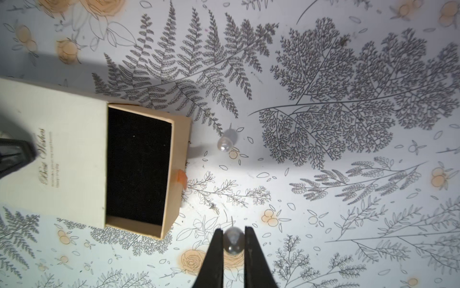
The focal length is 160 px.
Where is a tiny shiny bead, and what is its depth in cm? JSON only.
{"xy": [233, 235], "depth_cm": 8.7}
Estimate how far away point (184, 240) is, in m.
0.163
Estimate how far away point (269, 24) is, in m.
0.122
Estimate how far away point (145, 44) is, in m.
0.130
